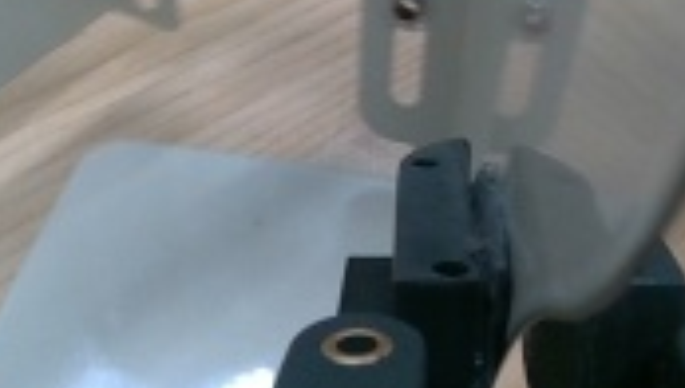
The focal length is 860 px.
Tell me which of pixel <37, 100> and pixel <37, 334> sits nearer to the lens.
pixel <37, 334>

Please report the distance between the lens and pixel <615, 378>. Report lengths in m. Leave out the unit.
0.077

please estimate depth for pixel <93, 239>
Report lengths in m. Leave out the unit.
0.193

So how far is pixel <148, 350> from pixel <37, 100> in m? Leave out the unit.
0.087

